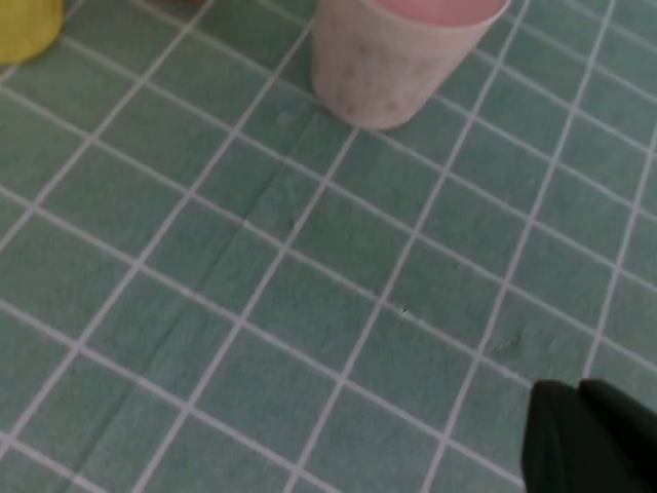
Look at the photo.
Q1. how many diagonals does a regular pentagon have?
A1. A regular pentagon has five diagonals.

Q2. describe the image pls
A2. A pink cup and part of a yellow object sit on a green tiled surface, with a dark object at the lower right corner.

Q3. What is the distance between the camera and the spot at pixel (x=137, y=381)?
A3. About 9.5 inches from the camera.

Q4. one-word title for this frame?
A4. Tiles

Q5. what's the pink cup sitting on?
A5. The pink cup is on a green tiled surface with pale grout lines.

Q6. Compute the depth of the pink cup at pixel (x=395, y=50) in camera coordinates.
A6. The camera is 9.7 inches from the pink cup at pixel (x=395, y=50).

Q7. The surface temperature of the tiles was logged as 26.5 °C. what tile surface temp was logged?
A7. 26.5 °C

